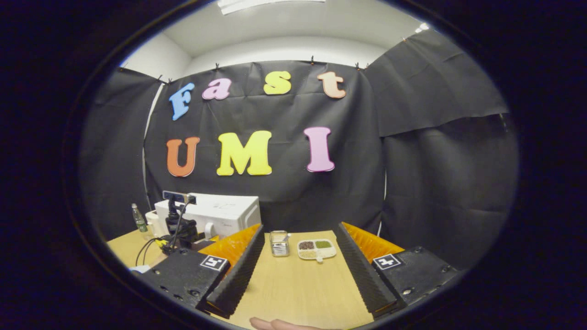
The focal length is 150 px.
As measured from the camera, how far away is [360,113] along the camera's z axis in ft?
2.886

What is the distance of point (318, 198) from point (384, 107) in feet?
2.630

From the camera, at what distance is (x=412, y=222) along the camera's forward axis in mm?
550

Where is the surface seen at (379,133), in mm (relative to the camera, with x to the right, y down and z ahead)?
(560, -267, 850)

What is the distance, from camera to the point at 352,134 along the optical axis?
882 mm

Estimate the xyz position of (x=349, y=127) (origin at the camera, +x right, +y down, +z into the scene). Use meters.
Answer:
(0.349, -0.302, 0.879)

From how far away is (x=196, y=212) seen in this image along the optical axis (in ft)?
1.363

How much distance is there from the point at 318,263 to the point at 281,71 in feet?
4.402

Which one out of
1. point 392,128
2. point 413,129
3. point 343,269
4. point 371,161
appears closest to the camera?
point 343,269

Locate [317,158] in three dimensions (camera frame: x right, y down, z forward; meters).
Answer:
(0.131, -0.063, 0.861)

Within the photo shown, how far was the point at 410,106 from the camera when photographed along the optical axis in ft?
1.808

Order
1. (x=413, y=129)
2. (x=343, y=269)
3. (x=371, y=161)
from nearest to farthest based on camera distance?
(x=343, y=269) < (x=413, y=129) < (x=371, y=161)

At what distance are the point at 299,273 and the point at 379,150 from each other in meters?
0.895

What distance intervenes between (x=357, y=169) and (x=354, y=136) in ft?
0.805

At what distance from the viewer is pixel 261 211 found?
83.4cm

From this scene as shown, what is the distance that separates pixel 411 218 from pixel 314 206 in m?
0.585

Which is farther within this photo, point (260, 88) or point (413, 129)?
point (260, 88)

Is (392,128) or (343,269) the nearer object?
(343,269)

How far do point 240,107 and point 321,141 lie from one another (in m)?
0.601

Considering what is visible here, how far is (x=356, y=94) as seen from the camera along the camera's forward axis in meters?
0.876

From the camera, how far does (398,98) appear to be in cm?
63.1

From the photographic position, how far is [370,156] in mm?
854
